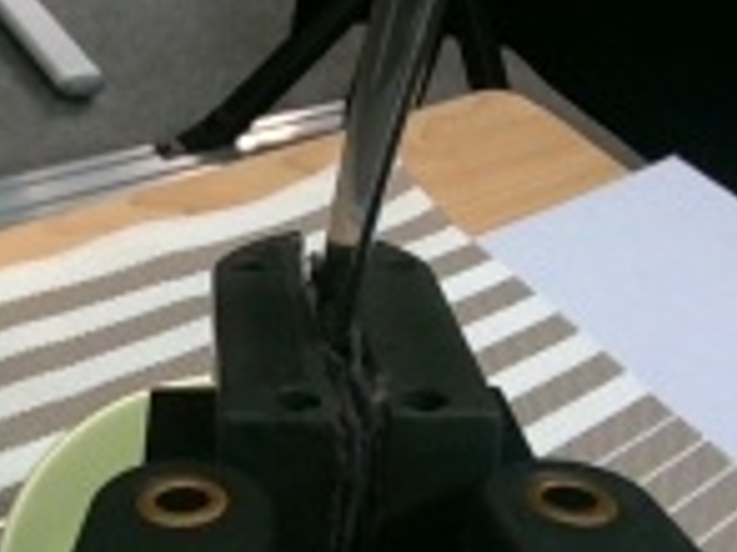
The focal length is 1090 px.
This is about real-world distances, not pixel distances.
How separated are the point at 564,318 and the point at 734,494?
0.09 metres

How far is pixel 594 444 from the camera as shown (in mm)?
381

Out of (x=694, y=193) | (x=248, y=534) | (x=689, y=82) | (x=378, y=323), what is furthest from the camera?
(x=689, y=82)

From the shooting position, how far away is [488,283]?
429mm

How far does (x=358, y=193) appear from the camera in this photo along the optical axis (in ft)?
0.31

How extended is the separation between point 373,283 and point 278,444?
2.7 centimetres

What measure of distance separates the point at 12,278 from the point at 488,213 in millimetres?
204

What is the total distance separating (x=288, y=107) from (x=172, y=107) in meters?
0.17

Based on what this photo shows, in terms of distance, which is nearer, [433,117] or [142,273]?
[142,273]

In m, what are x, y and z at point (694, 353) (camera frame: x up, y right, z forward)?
(-0.030, 0.121, 0.433)

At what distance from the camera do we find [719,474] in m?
0.39

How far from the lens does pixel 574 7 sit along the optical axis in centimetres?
119.9

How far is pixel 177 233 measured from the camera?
0.40 metres

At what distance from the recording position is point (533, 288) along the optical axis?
43.6 cm

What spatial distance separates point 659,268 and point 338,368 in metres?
0.40

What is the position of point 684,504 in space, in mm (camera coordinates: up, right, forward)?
(-75, 102, 373)

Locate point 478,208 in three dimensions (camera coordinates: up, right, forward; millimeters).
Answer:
(28, 45, 470)

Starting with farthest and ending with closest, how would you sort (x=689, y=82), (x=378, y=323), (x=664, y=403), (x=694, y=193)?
(x=689, y=82) → (x=694, y=193) → (x=664, y=403) → (x=378, y=323)

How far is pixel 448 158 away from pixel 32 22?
117.8cm

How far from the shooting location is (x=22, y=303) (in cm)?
35.0

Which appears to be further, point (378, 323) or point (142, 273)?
point (142, 273)

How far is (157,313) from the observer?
36.5cm

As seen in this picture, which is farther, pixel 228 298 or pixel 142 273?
pixel 142 273
